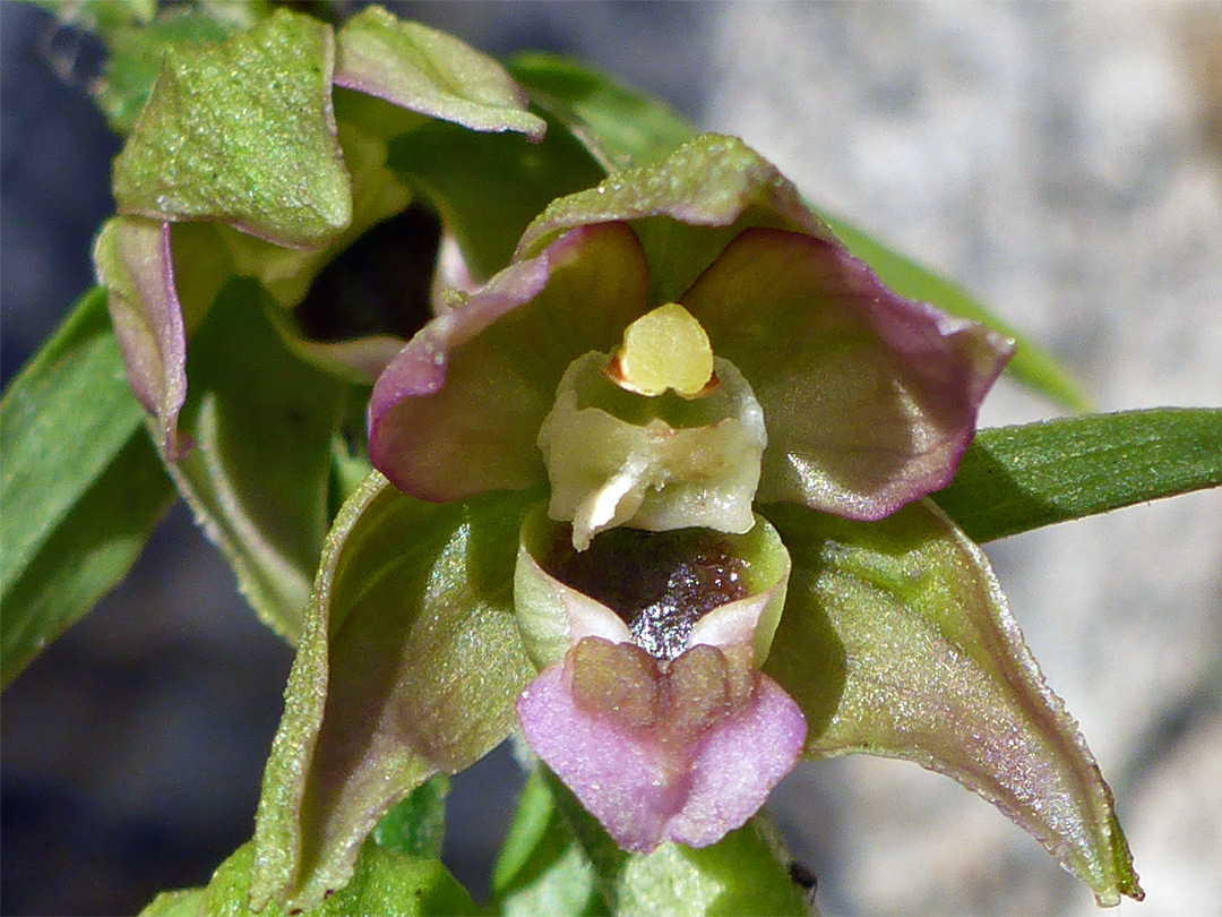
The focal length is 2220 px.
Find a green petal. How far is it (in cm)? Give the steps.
Position in the image: (937, 680)
Edges: (768, 507), (1139, 897)
Apparent size = √((1139 − 768)² + (897 − 507)²) = 538 px
Physical size ≈ 1.1 cm
Distance = focal length × physical size / apparent size = 2220 × 1.1 / 538 = 4.5 cm
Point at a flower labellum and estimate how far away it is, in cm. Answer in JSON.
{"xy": [656, 676], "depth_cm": 4.5}
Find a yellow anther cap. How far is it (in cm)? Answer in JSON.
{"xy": [663, 353], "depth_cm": 4.5}
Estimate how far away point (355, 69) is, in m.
0.051
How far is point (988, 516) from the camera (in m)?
0.048
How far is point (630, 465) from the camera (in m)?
0.047
